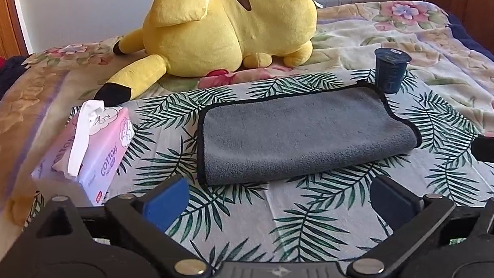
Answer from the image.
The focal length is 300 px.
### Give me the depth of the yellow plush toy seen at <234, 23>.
0.586 meters

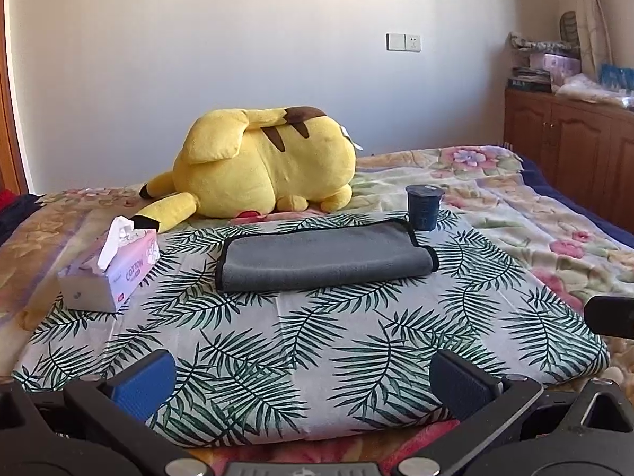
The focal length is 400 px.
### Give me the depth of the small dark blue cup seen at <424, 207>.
0.622 meters

